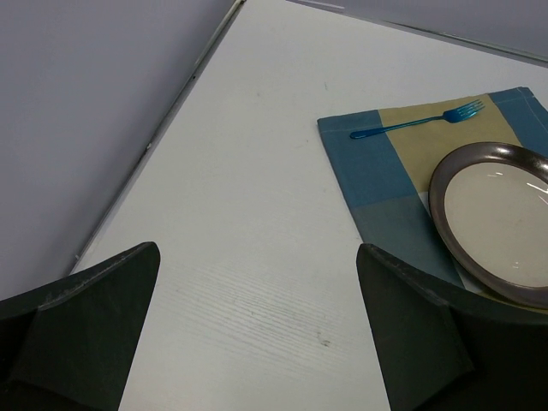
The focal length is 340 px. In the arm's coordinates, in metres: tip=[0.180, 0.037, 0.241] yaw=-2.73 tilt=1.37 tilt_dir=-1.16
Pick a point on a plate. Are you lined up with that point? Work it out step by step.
Plate: pixel (488, 193)
Where the gripper would land if lowered vertically: (256, 329)
Gap right in the picture: about 0.297 m
Gap up in the picture: about 0.170 m
Picture right, in the arm's axes = (cos(yaw), sin(yaw)) = (cos(-2.73), sin(-2.73)) = (-0.916, -0.400)
Picture up, in the arm's axes = (-sin(yaw), cos(yaw)) = (0.400, -0.916)
Move = gap right * picture right + gap up * picture up = 0.297 * (-0.916, -0.400) + 0.170 * (0.400, -0.916) = (-0.204, -0.275) m
New position = tip + move = (0.180, 0.037) + (-0.204, -0.275) = (-0.024, -0.238) m
Length of the move = sqrt((-0.204)^2 + (-0.275)^2) = 0.342 m
Lined up (within 0.02 m)? 0.342 >= 0.02, so no
